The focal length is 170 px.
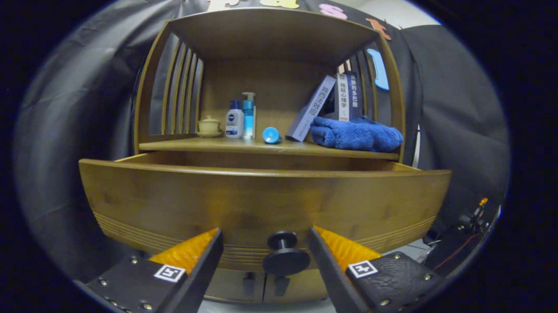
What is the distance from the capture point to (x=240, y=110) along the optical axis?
0.50 meters

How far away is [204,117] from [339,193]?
0.58 meters

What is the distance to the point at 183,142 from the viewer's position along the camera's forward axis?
315 mm

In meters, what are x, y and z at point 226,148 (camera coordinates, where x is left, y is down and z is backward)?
(0.084, -0.016, -0.263)

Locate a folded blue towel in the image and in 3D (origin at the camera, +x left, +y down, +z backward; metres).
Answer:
(356, 133), at (-0.137, -0.047, -0.276)

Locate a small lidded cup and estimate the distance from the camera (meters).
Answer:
[209,125], 0.490 meters

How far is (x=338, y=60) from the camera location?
1.696ft

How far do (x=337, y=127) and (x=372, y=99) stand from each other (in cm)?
21.6

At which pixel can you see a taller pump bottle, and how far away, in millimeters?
[248,114], 524 millimeters

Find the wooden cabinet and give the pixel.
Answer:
[269, 34]

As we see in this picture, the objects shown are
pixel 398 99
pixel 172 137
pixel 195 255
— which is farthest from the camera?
pixel 172 137

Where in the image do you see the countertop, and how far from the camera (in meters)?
(241, 147), 0.267 meters

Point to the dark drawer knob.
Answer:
(285, 254)

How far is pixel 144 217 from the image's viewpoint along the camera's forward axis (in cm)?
12.4

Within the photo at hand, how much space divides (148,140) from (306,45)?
54.8 centimetres

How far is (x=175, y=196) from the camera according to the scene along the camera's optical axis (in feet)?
0.41

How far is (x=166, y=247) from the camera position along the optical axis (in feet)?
0.42

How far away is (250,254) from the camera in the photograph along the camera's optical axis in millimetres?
137

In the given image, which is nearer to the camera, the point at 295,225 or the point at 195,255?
the point at 195,255

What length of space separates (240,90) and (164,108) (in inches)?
12.50

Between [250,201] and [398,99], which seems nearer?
[250,201]

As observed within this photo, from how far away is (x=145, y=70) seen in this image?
0.21m

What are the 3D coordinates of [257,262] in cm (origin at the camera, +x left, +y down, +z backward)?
(1.9, 12.0, -13.7)
